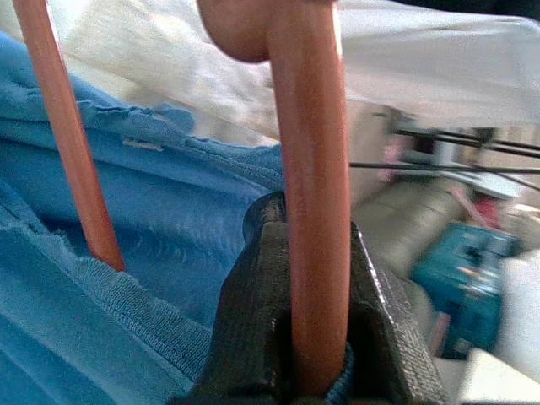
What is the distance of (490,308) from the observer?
0.957 meters

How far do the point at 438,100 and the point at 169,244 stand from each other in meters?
0.616

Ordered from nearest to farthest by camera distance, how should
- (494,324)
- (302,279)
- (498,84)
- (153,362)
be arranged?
(302,279), (153,362), (498,84), (494,324)

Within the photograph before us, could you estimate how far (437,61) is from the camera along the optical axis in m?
0.528

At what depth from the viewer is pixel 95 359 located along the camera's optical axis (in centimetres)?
9.0

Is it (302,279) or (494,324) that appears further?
(494,324)

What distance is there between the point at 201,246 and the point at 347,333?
7.0cm

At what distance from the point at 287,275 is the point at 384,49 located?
22.74 inches

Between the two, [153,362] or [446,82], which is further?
[446,82]

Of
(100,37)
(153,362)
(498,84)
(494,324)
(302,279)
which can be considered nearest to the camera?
(302,279)

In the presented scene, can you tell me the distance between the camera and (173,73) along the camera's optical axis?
0.817 m

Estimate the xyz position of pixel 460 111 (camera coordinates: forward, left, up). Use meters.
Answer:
(0.606, -0.338, 0.158)

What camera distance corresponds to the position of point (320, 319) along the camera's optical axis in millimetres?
55

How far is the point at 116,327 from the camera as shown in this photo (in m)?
0.088

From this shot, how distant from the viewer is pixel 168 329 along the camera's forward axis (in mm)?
85

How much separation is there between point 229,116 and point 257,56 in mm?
933

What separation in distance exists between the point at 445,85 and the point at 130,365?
625mm

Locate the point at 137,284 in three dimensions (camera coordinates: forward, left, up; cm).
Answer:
(9.2, 3.6, -2.2)

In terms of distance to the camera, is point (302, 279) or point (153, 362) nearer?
point (302, 279)

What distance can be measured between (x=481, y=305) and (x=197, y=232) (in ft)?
3.554

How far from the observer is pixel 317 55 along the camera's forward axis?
2.46 inches

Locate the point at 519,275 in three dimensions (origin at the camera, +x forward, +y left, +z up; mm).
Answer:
(934, -681, -203)

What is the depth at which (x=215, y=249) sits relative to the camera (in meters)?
0.116
